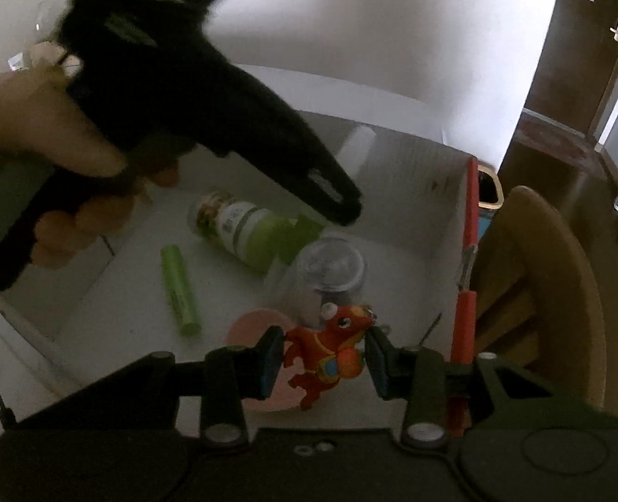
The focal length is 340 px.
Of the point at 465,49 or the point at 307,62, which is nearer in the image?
the point at 465,49

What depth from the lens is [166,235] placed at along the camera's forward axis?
281 mm

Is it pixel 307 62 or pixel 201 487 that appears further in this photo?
pixel 307 62

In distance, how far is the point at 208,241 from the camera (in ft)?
0.85

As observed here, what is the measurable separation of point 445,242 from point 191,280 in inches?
7.30

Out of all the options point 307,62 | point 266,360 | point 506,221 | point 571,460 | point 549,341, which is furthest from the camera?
point 307,62

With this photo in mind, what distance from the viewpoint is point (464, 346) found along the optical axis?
11.7cm

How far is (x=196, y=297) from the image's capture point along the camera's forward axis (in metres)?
0.24

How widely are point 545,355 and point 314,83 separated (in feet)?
1.55

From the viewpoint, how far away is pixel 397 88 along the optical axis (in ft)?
3.40

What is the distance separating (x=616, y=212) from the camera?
1.40m

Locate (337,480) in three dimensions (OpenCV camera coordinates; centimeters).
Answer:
(0.4, 3.6, 4.5)

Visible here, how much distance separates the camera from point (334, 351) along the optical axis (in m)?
0.12

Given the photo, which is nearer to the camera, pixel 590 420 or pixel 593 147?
pixel 590 420

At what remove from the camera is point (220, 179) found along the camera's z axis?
0.962ft

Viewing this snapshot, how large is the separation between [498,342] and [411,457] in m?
0.37

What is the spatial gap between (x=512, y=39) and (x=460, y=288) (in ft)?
3.42

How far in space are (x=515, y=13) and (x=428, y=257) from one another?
962 mm

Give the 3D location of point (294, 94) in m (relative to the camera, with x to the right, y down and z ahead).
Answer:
(-0.023, -0.224, 0.459)

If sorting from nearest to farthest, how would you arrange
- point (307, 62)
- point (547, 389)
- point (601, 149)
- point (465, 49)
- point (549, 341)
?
point (547, 389), point (549, 341), point (465, 49), point (307, 62), point (601, 149)

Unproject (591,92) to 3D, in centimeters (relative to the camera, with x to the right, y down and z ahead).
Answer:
(193.1, -112.1, 158.9)

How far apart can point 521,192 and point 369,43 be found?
2.862 feet

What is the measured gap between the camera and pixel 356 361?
123 mm
